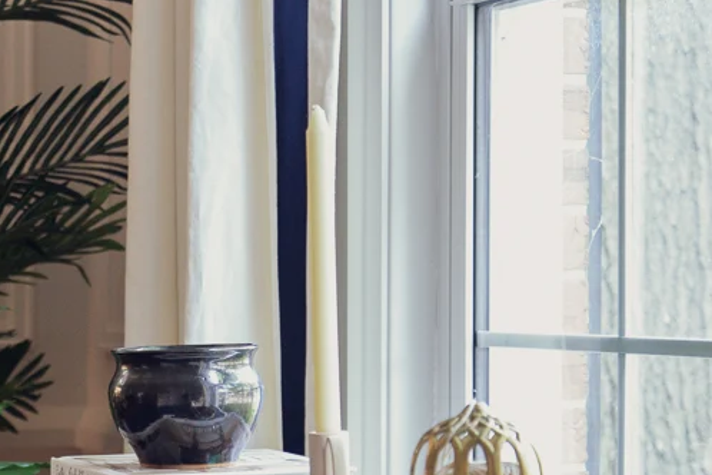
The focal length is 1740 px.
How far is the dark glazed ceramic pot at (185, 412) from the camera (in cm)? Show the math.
Edges: (108, 400), (262, 400)
Real span ≈ 14.3 cm
Span in the image = 262 - 108 = 154 px
Distance from the camera = focal length * real span / span in the image = 1740 * 14.3 / 154 = 161.6 cm
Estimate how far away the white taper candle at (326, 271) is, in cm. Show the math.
Edges: (318, 106), (326, 434)
Real span ≈ 26.8 cm
Span in the image = sqrt((326 - 318)^2 + (434 - 106)^2) = 328 px
Distance from the camera = focal length * real span / span in the image = 1740 * 26.8 / 328 = 142.2 cm
